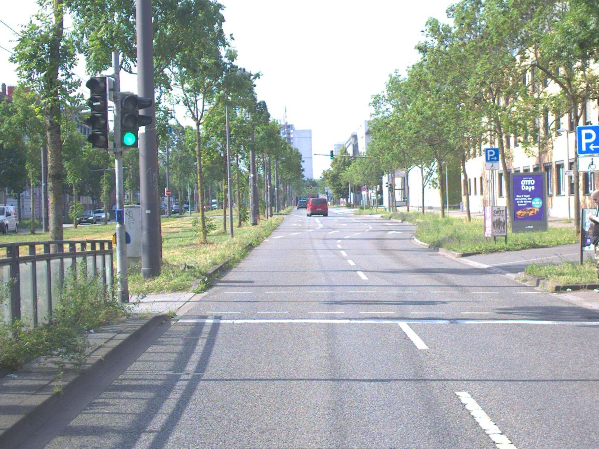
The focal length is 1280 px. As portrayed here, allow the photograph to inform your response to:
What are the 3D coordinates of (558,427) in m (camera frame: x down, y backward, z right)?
(1.38, -8.79, 1.78)

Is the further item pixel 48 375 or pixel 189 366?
pixel 189 366

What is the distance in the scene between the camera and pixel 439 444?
825 cm

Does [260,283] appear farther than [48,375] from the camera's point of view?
Yes

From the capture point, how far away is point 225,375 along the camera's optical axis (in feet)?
37.9

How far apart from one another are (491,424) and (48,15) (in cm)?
994

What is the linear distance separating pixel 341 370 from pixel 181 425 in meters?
3.15

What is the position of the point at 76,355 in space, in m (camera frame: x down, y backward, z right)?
(1.05, -10.36, -1.79)

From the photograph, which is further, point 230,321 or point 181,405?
point 230,321

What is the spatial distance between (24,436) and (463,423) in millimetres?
3068

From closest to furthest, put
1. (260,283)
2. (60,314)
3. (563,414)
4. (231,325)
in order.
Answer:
(563,414) < (60,314) < (231,325) < (260,283)

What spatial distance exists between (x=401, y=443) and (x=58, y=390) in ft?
9.26

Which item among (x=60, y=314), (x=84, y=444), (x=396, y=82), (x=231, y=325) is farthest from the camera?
(x=396, y=82)

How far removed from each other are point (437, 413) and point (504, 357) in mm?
3700

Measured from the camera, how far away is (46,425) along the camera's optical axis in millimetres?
8564

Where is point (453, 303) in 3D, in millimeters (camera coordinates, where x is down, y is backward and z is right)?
(1212, -19797, 2375)

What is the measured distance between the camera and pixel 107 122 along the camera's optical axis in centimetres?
1933

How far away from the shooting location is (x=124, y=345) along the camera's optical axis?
12685 mm

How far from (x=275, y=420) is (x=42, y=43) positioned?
8.72 meters

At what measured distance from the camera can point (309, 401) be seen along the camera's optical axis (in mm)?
10100

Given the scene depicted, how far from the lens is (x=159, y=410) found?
9.64 m

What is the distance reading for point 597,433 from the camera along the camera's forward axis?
8609 millimetres

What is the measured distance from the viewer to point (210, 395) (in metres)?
10.4
